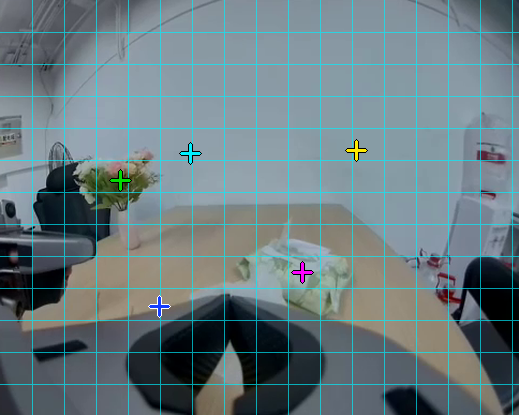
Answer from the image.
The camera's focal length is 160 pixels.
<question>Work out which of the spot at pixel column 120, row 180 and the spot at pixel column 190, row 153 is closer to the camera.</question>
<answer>spot at pixel column 120, row 180</answer>
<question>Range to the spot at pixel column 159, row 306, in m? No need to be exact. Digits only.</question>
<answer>0.22</answer>
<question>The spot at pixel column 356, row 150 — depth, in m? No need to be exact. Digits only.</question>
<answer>0.75</answer>
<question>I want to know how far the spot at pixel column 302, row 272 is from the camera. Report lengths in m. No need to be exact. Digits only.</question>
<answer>0.22</answer>
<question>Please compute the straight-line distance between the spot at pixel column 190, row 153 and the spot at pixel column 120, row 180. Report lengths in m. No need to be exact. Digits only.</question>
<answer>0.62</answer>
